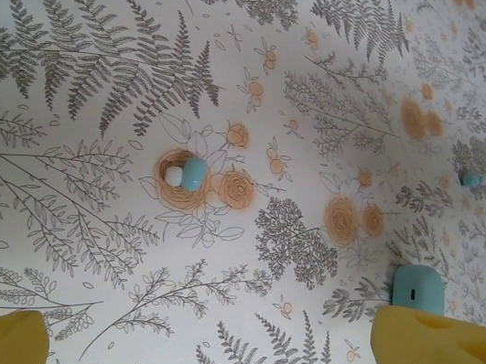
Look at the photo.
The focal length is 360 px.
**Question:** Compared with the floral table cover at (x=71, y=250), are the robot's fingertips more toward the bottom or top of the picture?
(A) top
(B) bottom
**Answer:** B

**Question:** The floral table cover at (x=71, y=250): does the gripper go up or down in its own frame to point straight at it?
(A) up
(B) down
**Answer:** B

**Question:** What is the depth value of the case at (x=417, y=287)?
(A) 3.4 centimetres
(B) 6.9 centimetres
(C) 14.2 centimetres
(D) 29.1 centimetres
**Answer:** D

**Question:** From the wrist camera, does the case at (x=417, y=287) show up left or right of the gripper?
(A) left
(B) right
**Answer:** B

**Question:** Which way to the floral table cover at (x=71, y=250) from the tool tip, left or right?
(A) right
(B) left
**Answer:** B

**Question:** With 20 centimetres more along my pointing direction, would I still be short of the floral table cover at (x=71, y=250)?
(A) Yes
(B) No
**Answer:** B

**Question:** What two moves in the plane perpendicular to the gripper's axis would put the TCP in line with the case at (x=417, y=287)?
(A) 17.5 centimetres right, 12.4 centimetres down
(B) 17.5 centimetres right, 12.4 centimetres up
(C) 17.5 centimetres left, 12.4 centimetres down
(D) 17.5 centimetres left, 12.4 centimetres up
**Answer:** A

